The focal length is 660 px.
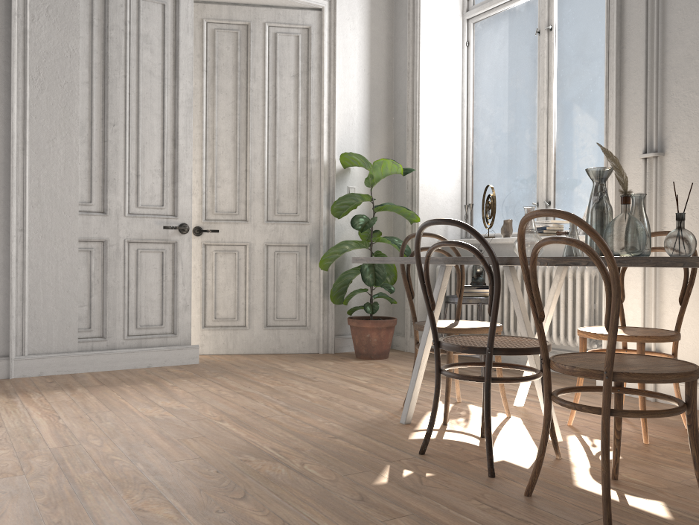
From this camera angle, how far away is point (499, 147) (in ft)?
17.7

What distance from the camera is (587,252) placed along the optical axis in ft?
6.14

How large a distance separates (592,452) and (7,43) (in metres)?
4.10

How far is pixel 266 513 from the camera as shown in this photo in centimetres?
198

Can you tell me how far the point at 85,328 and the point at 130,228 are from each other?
749 millimetres

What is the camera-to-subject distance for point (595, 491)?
7.20 feet

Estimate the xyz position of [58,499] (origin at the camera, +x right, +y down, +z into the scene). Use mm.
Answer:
(-920, 748, 2082)

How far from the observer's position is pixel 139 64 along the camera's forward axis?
183 inches

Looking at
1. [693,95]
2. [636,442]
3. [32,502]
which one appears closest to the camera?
[32,502]

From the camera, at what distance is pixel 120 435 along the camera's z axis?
285 cm

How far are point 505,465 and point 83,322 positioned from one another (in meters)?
3.12

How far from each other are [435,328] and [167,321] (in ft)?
8.97

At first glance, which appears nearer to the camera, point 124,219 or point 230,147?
point 124,219

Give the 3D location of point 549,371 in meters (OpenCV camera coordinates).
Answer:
(0.64, 0.35, 2.12)

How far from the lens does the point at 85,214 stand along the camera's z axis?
443 cm

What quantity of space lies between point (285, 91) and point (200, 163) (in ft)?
2.98

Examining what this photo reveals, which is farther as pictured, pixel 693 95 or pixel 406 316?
pixel 406 316

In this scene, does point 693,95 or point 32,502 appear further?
point 693,95

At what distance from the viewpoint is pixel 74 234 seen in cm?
439

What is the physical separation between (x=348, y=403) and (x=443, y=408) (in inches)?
19.7

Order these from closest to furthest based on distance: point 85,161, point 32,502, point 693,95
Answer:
1. point 32,502
2. point 693,95
3. point 85,161

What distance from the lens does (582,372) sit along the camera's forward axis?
6.39ft

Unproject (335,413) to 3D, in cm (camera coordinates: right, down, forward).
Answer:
(-7, 75, 328)
